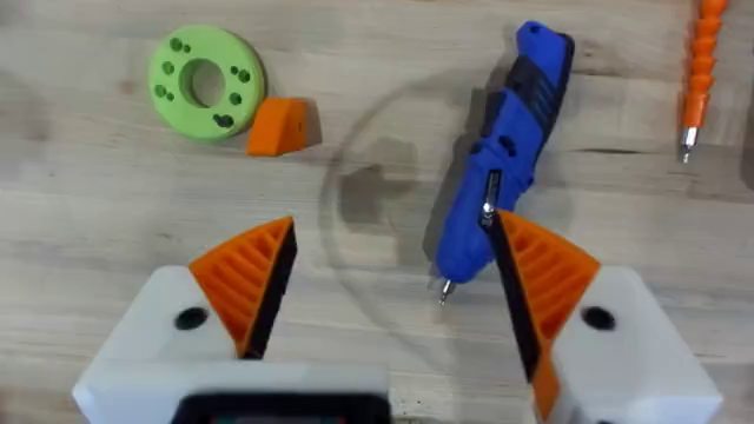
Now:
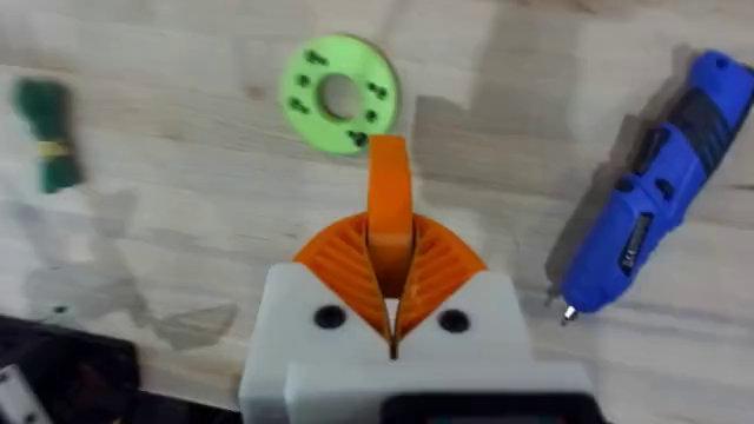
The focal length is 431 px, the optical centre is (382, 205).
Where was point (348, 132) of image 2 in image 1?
[213, 115]
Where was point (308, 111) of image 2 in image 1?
[173, 98]
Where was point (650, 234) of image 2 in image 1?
[503, 192]
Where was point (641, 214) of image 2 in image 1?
[490, 171]
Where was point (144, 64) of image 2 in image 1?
[9, 63]
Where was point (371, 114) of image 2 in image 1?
[236, 97]
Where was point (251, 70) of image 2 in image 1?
[120, 64]
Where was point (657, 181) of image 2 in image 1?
[501, 139]
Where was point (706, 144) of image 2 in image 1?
[535, 101]
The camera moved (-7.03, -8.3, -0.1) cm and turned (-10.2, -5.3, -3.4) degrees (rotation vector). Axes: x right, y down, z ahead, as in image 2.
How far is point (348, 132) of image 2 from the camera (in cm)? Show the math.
Same point in image 1: (213, 115)
Lens distortion: small
Without the rotation = (213, 115) rotated by (10.2, 5.3, 3.4) degrees = (257, 26)
Parallax in y = 26 - 132 = -106 px
Pixels from centre = 26 - 205 = -179 px
Depth = (focal length × move down - pixels from centre × move ahead) / parallax = (431 × (-8.3) - (-179) × (-0.1)) / (-106) = (-3577.3 - 17.9) / (-106) = -3595.2 / (-106) = 33.9 cm
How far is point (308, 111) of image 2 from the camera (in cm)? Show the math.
Same point in image 1: (173, 98)
Lens distortion: small
Without the rotation = (173, 98) rotated by (10.2, 5.3, 3.4) degrees = (218, 6)
Parallax in y = 6 - 111 = -105 px
Pixels from centre = 6 - 205 = -199 px
Depth = (focal length × move down - pixels from centre × move ahead) / parallax = (431 × (-8.3) - (-199) × (-0.1)) / (-105) = (-3577.3 - 19.9) / (-105) = -3597.2 / (-105) = 34.3 cm
